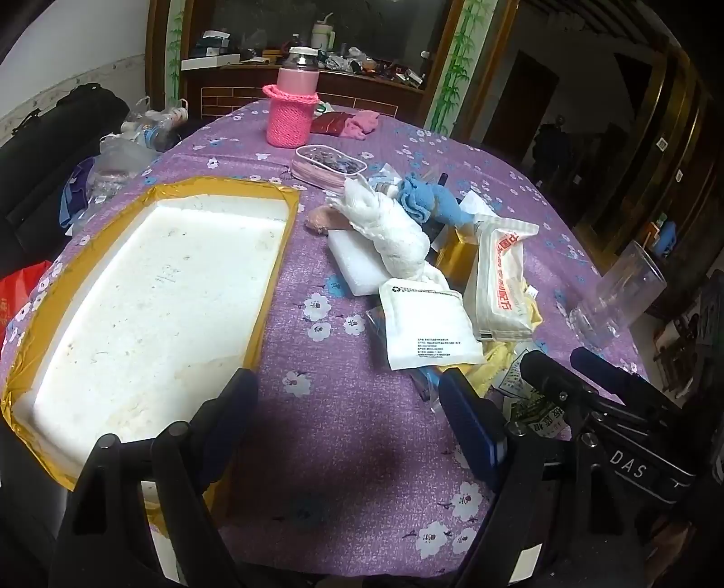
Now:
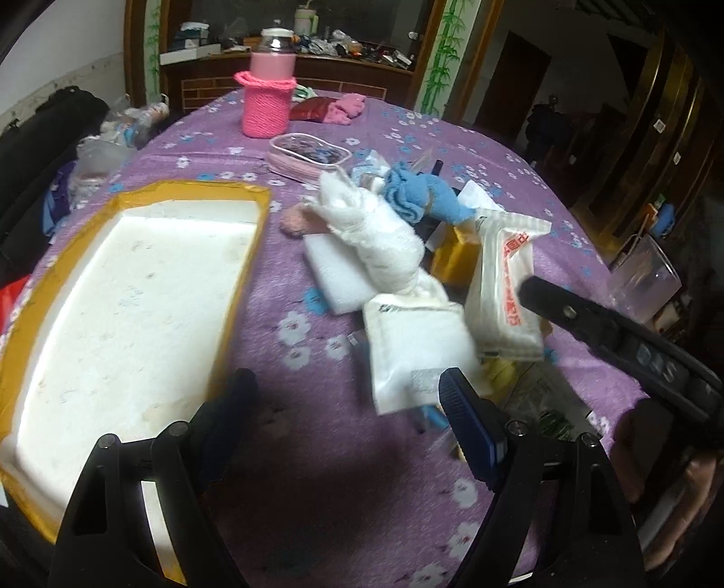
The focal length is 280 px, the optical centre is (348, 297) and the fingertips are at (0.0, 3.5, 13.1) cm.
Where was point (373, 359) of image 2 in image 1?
[387, 328]
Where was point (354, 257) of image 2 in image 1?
[371, 249]
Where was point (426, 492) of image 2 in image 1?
[430, 452]
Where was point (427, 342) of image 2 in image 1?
[432, 317]
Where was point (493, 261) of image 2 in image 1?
[487, 256]
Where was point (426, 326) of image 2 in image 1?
[430, 305]
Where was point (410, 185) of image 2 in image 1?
[419, 191]
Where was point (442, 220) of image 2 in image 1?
[445, 223]
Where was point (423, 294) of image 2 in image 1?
[428, 281]
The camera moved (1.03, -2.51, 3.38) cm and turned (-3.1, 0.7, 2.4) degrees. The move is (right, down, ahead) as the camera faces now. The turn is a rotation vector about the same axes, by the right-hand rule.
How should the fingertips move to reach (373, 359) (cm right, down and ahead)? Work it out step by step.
In image 1: (387, 328)
Lens distortion: small
Without the rotation = (387, 328) rotated by (3.1, -0.7, -2.4) degrees = (384, 311)
Parallax in y = 311 − 359 = -48 px
Pixels from centre = 311 − 297 = 14 px
Depth = (focal length × move down − pixels from centre × move ahead) / parallax = (280 × (-2.51) − 14 × 3.38) / (-48) = (-702.8 − 47.32) / (-48) = -750.12 / (-48) = 15.6 cm
Right of the camera = (x − centre x) × depth / focal length = (373 − 348) × 15.6 / 280 = 1.4 cm
Down from the camera = (y − centre y) × depth / focal length = (359 − 297) × 15.6 / 280 = 3.5 cm
From the fingertips = (right, down, depth) − fingertips = (1.4, 3.5, 15.6) − (0.0, 3.5, 13.1) = (1.4, 0.0, 2.5) cm
Between the fingers? no
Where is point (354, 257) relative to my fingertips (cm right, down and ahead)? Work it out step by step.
In image 1: (371, 249)
Lens distortion: small
Without the rotation = (371, 249) rotated by (3.1, -0.7, -2.4) degrees = (365, 232)
Parallax in y = 232 − 257 = -25 px
Pixels from centre = 232 − 297 = -65 px
Depth = (focal length × move down − pixels from centre × move ahead) / parallax = (280 × (-2.51) − (-65) × 3.38) / (-25) = (-702.8 − (-219.7)) / (-25) = -483.1 / (-25) = 19.3 cm
Right of the camera = (x − centre x) × depth / focal length = (354 − 348) × 19.3 / 280 = 0.4 cm
Down from the camera = (y − centre y) × depth / focal length = (257 − 297) × 19.3 / 280 = -2.8 cm
From the fingertips = (right, down, depth) − fingertips = (0.4, -2.8, 19.3) − (0.0, 3.5, 13.1) = (0.4, -6.3, 6.2) cm
Between the fingers? no
